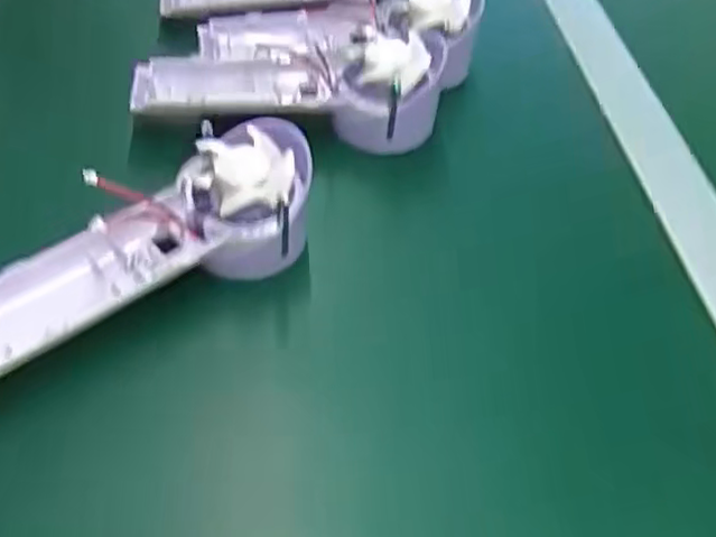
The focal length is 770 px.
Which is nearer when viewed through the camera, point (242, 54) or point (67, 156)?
point (242, 54)

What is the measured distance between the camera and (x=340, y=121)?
0.427 m

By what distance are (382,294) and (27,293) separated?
0.752ft

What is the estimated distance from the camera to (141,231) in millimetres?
354

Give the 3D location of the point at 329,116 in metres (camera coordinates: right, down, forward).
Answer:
(-0.016, -0.085, 0.426)

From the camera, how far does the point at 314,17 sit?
0.458 m

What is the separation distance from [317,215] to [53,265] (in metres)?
0.173

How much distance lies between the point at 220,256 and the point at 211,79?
0.133 m

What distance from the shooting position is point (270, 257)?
0.363 metres

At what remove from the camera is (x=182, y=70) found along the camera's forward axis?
0.435 metres

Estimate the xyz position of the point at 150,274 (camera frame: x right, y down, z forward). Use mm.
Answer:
(-92, 2, 340)

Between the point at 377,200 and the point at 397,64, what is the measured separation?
8.0 centimetres

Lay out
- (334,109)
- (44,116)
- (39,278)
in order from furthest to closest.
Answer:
(44,116), (334,109), (39,278)

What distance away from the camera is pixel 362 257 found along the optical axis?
0.479 m

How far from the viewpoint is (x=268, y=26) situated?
462 millimetres

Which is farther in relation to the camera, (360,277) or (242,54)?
(360,277)

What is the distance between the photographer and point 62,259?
0.333 meters

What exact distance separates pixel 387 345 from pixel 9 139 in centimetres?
120.8

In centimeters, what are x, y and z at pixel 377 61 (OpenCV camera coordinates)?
(1.1, -11.7, 43.0)

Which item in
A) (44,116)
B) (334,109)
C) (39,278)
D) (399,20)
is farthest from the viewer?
(44,116)

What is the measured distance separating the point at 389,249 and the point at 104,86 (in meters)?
1.184

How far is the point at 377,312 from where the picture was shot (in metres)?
0.515
